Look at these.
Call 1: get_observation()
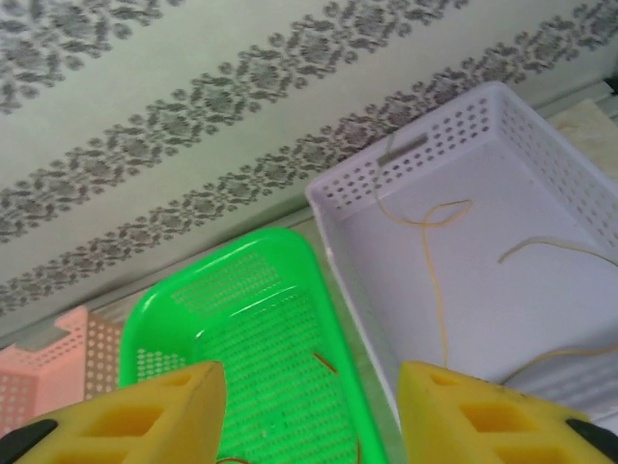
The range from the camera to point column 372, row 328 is 386 mm.
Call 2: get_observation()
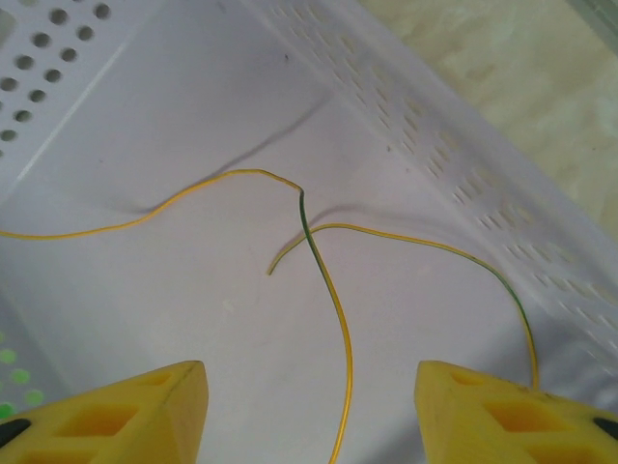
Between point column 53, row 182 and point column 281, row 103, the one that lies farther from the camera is point column 53, row 182.
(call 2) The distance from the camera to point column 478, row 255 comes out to 169 mm.
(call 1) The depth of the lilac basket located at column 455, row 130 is 458 mm.
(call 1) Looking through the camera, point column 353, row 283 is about 424 mm away.
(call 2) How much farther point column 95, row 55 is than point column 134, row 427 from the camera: 144 mm.
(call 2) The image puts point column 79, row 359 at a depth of 224 mm.
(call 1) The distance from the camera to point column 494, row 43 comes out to 418 mm.
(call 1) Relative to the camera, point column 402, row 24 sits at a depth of 381 mm.
